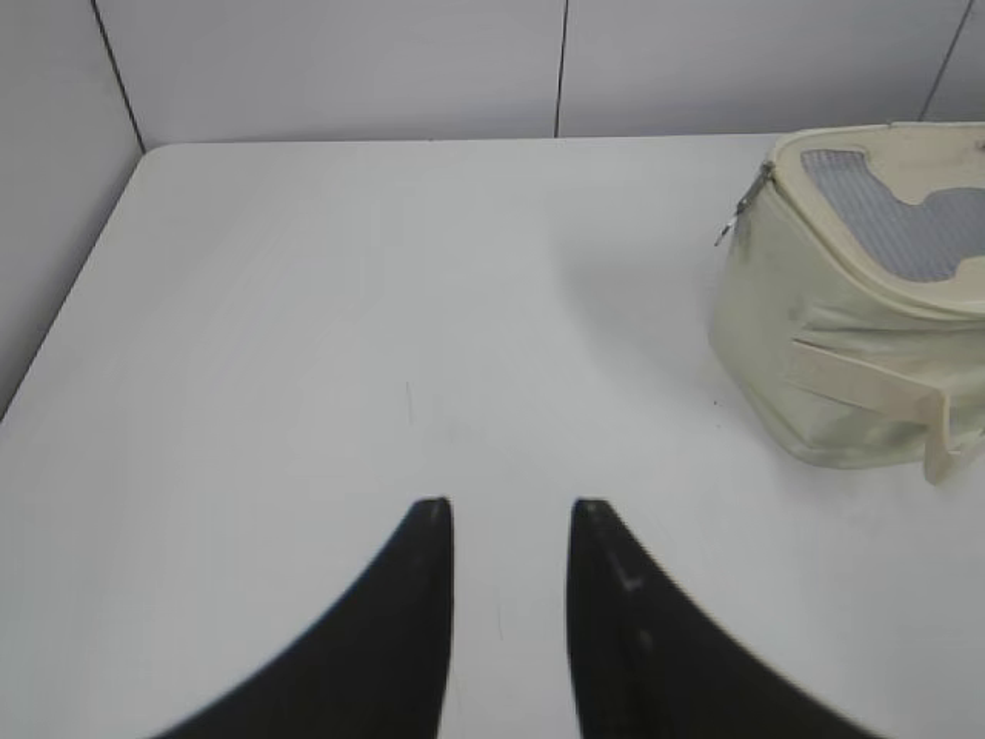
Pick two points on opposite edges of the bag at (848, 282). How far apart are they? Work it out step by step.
True size ≈ 19.4 cm
Edges: (848, 128), (848, 467)
Apparent size = 467 − 128 = 339 px
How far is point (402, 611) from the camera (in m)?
0.084
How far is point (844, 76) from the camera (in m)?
0.736
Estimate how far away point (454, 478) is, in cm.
43.4
